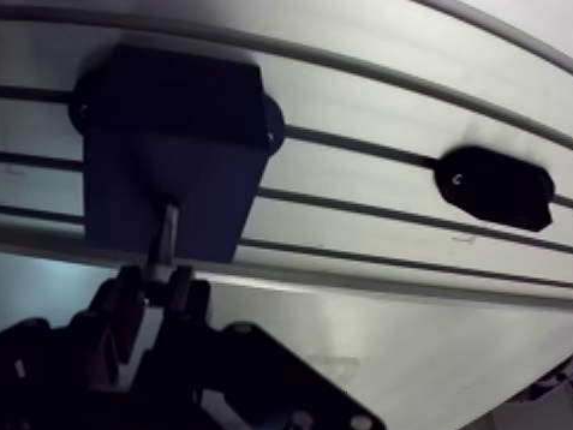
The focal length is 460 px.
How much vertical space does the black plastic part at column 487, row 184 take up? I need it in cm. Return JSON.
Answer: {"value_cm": 3.4}
